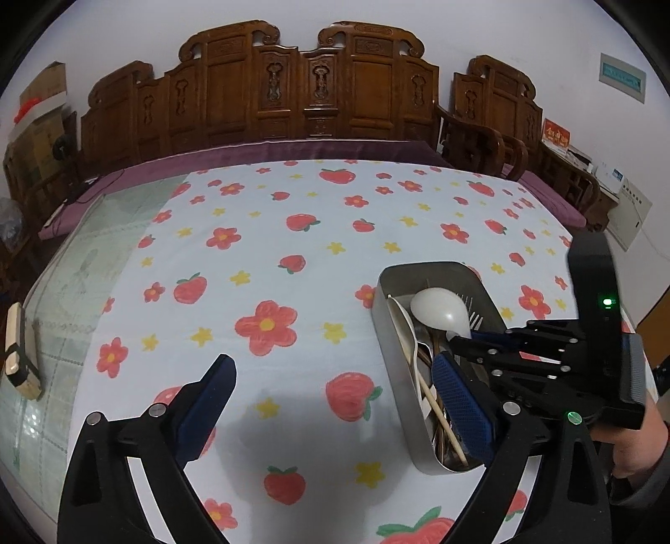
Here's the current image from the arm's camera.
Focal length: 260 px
- Estimate the distance from the camera to the flowered tablecloth at <268, 260>.
(A) 153.3 cm (B) 34.1 cm (C) 72.3 cm (D) 16.1 cm
- B
- 15 cm: is the ladle at <440, 312> farther than that from the camera?
(A) Yes (B) No
- A
- How far is the tray at <385, 318> from me, looking through this camera?
(A) 23.7 cm (B) 12.2 cm (C) 46.1 cm (D) 6.3 cm
- A
- Need depth of the spot at <300, 470> from the camera.
(A) 9.7 cm (B) 31.6 cm (C) 17.5 cm (D) 57.0 cm
- C
- What is the distance between the ladle at <440, 312> and the tray at <385, 318>, measured point to point?
(A) 10.2 cm (B) 1.3 cm (C) 2.6 cm (D) 5.2 cm
- D
- Estimate how far the spot at <508, 362> lies from the flowered tablecloth at <268, 260> in the physical scene.
(A) 30.2 cm (B) 18.2 cm
- A
